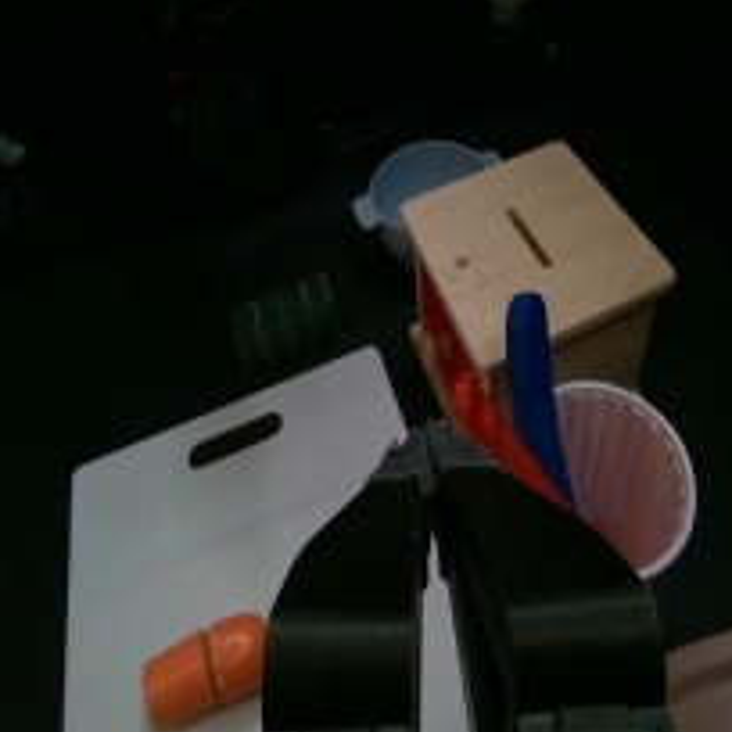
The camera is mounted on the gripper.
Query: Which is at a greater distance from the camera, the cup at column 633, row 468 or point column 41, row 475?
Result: That's point column 41, row 475.
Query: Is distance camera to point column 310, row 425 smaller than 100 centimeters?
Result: yes
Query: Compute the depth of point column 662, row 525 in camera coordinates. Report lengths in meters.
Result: Estimated at 0.312 meters.
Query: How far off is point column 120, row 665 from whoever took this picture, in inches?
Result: That's 15.7 inches.
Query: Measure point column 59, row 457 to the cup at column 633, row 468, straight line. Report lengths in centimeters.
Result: Around 47.6 centimeters.
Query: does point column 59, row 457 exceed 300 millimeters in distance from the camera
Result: yes
